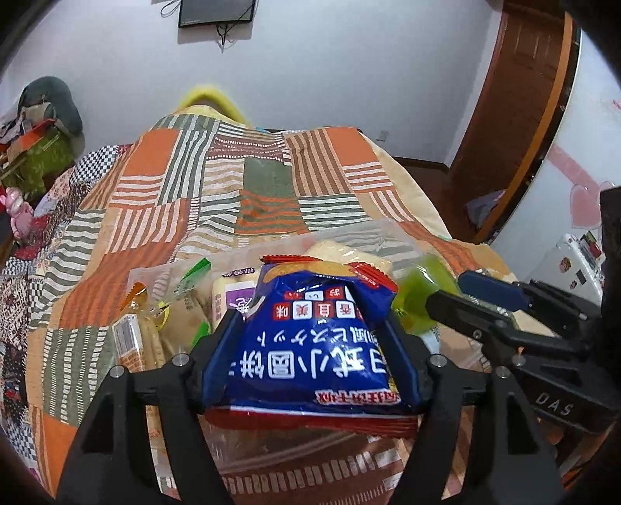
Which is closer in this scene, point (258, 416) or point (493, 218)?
point (258, 416)

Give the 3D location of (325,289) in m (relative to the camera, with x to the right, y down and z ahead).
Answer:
(0.006, 0.017, 0.106)

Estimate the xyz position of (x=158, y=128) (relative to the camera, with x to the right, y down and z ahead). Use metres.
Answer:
(-0.422, -0.338, 0.494)

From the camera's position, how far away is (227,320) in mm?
95

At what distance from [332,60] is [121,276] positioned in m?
1.513

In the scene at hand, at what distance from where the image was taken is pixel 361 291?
105 mm

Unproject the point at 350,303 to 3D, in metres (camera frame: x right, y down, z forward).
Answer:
(0.016, 0.022, 0.100)

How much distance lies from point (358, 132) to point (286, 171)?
27.8cm

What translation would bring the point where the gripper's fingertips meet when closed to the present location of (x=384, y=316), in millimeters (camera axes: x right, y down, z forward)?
(32, -6, -32)

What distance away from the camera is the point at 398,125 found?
1.585 metres

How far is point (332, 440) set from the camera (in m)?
0.140

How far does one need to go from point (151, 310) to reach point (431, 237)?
379 millimetres

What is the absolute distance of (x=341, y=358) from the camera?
7.9 centimetres

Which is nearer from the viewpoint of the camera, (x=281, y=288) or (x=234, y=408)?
(x=234, y=408)

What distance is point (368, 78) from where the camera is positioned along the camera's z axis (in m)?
1.238

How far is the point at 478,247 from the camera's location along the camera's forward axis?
1.176 ft

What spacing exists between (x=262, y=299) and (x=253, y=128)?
2.318 feet

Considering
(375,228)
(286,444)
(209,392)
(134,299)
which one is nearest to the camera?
(209,392)

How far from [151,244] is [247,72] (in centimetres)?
123.7

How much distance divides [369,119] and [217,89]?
105.1cm

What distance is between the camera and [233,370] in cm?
8.2

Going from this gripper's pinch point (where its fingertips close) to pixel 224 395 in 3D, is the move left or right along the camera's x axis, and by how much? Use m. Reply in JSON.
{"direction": "left", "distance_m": 0.034}

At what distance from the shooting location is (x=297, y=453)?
5.13 inches

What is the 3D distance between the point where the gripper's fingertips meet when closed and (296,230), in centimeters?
26.3

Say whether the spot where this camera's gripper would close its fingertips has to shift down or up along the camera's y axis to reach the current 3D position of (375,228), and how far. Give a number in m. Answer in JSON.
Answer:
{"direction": "up", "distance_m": 0.057}

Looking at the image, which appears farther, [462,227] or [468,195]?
[468,195]

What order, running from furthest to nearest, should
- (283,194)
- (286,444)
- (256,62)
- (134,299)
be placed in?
(256,62), (283,194), (286,444), (134,299)
